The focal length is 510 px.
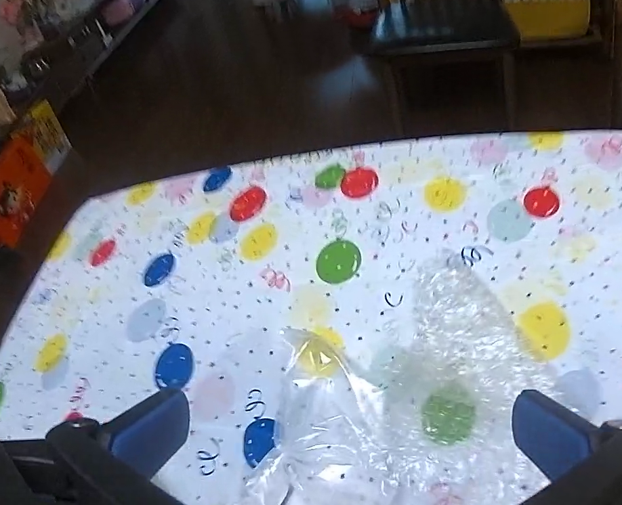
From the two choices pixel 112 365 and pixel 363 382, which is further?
pixel 112 365

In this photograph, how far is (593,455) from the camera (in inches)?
2.93

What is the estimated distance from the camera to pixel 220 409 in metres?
0.386

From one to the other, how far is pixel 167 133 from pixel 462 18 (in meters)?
1.381

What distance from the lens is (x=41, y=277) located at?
57.5 centimetres

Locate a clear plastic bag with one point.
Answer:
(324, 438)

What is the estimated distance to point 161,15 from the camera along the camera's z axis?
3.483m

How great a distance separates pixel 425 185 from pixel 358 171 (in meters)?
0.076

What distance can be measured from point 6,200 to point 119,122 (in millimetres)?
732

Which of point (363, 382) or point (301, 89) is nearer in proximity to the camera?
point (363, 382)

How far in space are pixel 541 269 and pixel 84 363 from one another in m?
0.433

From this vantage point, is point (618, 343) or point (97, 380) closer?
point (618, 343)

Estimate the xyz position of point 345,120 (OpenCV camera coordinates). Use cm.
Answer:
(12.0, -48.3, 180.6)

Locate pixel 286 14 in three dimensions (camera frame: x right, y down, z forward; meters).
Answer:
(-0.164, -1.383, 2.711)

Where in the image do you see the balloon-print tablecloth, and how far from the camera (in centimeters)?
(602, 221), 39.1 centimeters

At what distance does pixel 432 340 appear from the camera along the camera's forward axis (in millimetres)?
372

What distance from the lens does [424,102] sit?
1.649 metres

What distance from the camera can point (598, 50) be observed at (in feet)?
5.293

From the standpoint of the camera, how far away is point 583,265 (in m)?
0.369
